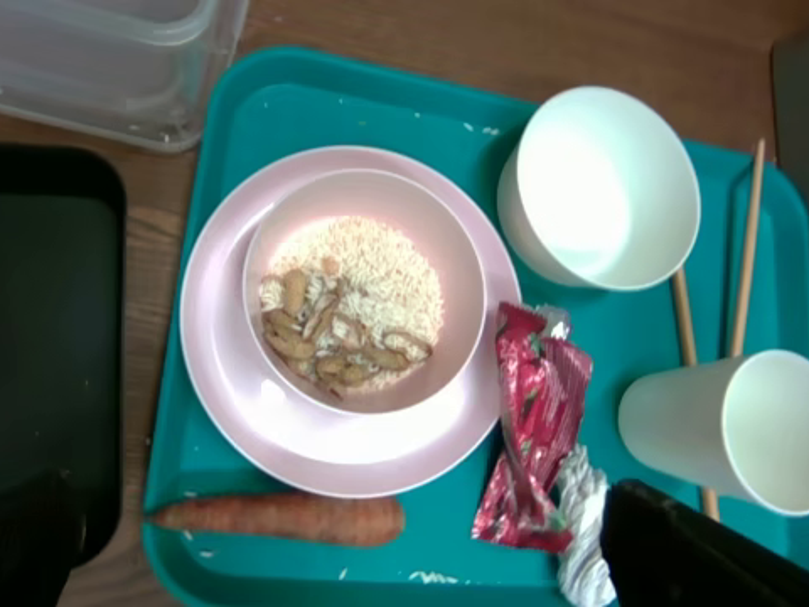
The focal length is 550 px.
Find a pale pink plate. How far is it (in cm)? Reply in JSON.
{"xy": [339, 454], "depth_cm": 28.8}
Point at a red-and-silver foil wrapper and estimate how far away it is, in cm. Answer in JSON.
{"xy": [546, 370], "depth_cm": 28.0}
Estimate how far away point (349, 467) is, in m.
0.28
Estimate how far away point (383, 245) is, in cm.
30.3
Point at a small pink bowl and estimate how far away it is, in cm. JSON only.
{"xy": [373, 194], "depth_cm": 29.8}
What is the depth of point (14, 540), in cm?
7.7
